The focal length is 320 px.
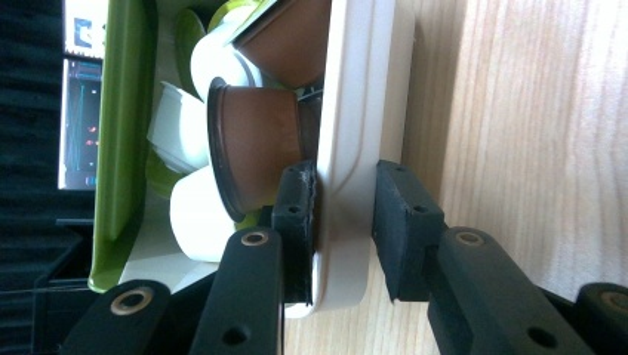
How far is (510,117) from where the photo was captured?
10.8cm

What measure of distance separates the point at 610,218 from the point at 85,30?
1922mm

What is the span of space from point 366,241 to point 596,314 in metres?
0.050

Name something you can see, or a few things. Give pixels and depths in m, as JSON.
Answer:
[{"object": "brown capsule", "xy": [255, 144], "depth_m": 0.091}]

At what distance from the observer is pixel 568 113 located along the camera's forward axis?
92 millimetres

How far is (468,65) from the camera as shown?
0.407ft

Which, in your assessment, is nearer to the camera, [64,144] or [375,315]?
[375,315]

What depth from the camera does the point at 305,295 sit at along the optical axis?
0.080 metres

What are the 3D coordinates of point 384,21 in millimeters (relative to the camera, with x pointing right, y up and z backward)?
(20, 44, -89)

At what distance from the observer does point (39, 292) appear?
1.184 metres

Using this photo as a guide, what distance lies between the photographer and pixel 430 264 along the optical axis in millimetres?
72

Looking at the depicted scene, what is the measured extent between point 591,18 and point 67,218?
203.4 cm

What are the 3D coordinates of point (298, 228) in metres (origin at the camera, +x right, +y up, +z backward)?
(-0.004, -0.012, -0.074)

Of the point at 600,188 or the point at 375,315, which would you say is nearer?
the point at 600,188

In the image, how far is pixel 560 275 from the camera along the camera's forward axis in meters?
0.092

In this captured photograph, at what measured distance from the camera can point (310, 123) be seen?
0.327 feet

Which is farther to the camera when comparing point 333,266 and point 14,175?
point 14,175

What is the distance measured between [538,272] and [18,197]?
2098mm
